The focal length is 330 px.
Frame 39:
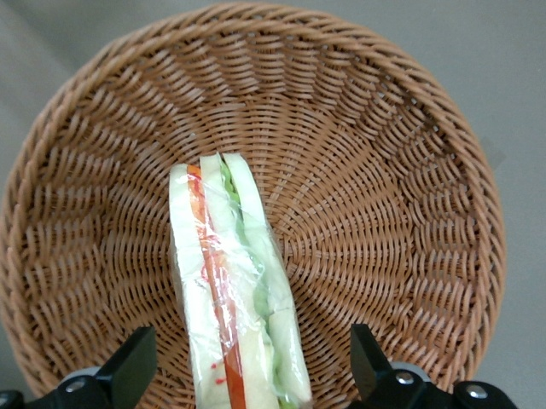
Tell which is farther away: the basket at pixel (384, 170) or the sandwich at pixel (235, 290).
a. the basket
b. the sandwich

a

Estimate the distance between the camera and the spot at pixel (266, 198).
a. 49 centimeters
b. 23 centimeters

b

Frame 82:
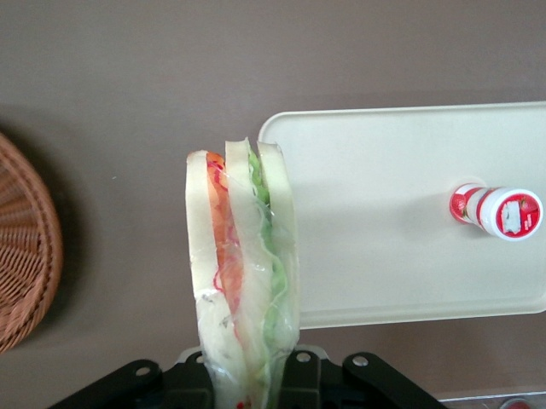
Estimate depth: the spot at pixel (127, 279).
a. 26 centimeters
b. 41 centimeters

b

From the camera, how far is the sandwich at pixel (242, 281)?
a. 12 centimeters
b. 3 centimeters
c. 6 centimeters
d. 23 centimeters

a

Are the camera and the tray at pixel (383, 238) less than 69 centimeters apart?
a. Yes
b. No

a

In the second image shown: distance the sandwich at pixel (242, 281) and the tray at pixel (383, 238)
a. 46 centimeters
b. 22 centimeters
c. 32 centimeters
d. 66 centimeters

c

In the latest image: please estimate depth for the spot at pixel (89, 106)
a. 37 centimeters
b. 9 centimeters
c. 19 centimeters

a

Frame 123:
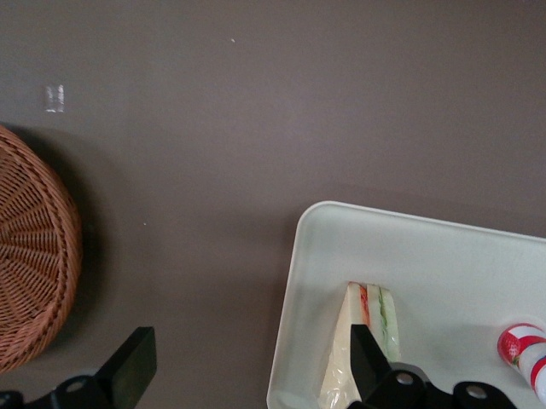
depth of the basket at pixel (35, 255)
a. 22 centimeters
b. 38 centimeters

b

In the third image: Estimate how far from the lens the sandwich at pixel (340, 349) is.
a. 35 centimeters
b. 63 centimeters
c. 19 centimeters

a

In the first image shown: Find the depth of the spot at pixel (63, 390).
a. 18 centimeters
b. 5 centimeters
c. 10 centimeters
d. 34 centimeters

c

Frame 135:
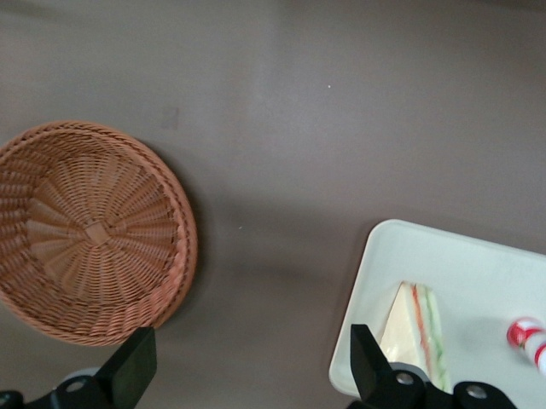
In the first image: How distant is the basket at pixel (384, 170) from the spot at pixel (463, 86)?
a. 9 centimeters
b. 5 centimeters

a

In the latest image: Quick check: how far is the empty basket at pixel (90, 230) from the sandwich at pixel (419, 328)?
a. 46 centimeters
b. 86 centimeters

a

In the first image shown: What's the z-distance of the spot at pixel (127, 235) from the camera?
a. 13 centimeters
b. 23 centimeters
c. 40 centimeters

b

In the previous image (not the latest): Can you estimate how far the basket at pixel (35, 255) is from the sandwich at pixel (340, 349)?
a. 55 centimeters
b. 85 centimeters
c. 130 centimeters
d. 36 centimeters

d

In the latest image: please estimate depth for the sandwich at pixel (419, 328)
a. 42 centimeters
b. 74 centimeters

a

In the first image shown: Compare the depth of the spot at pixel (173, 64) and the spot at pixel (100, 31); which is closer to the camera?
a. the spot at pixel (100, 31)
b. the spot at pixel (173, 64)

b

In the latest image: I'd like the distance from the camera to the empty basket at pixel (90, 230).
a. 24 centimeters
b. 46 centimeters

b

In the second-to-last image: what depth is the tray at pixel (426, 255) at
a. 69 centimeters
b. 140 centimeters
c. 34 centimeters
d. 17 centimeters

c

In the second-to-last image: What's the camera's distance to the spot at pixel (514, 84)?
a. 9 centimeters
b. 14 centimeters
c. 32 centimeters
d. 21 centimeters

c

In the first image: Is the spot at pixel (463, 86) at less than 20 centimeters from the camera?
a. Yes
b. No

b

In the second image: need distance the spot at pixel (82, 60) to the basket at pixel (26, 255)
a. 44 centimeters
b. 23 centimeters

b

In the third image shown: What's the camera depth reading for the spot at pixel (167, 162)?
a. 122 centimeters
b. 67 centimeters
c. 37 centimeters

c

